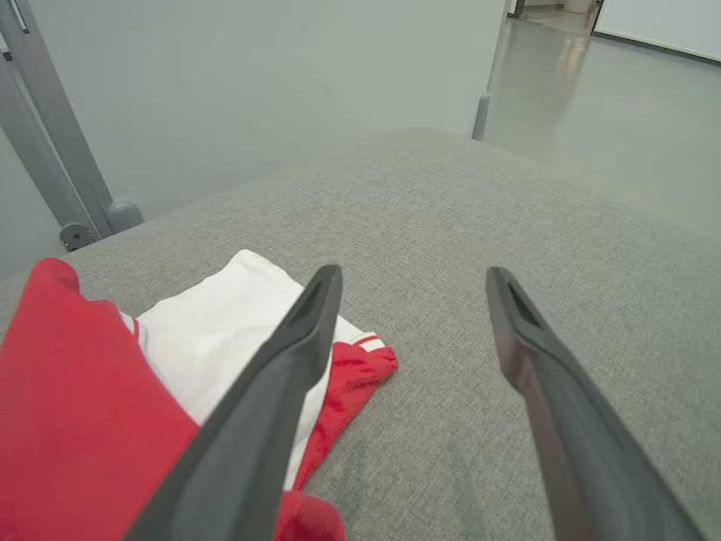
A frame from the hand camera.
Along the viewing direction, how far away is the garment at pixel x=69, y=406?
Roughly 15.3 cm.

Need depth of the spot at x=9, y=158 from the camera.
Roughly 45.6 cm from the viewpoint.

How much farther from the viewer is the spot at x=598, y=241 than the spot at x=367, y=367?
The gap is 12.5 cm.

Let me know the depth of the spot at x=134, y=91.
Somewhere near 51.4 cm.

